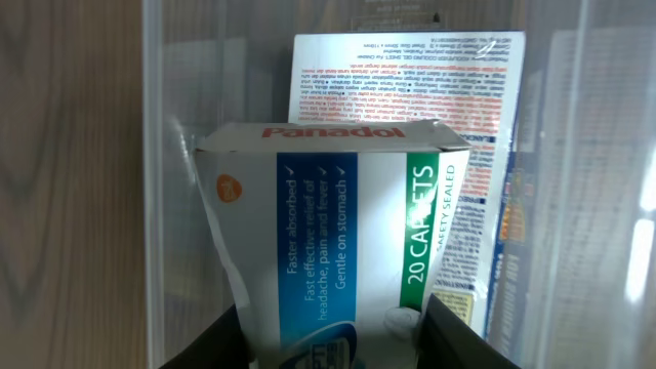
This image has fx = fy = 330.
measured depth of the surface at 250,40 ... 20 centimeters
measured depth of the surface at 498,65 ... 14 centimeters
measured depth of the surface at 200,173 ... 6 centimeters
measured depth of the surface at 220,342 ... 6 centimeters
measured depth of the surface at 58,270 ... 26 centimeters
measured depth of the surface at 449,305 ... 16 centimeters
